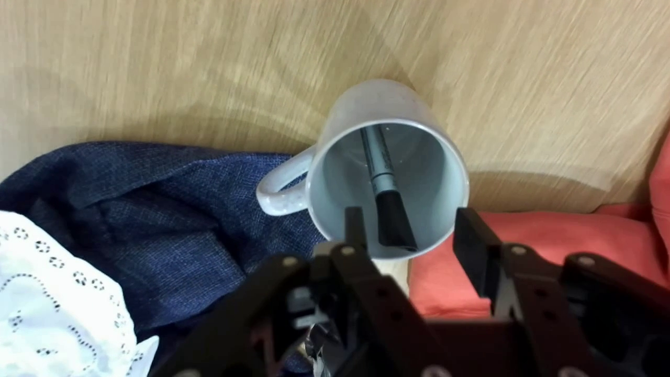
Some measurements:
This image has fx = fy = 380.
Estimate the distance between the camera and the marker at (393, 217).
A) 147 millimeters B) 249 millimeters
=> B) 249 millimeters
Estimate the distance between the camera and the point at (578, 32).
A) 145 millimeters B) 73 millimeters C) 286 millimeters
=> C) 286 millimeters
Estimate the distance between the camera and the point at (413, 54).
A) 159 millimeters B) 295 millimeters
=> B) 295 millimeters
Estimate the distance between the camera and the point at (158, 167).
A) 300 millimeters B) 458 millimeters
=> A) 300 millimeters
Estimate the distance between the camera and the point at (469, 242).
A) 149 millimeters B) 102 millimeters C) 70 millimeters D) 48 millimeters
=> A) 149 millimeters
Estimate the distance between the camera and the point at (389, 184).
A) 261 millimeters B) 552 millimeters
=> A) 261 millimeters
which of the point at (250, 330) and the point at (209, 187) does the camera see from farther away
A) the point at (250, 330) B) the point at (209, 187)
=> B) the point at (209, 187)
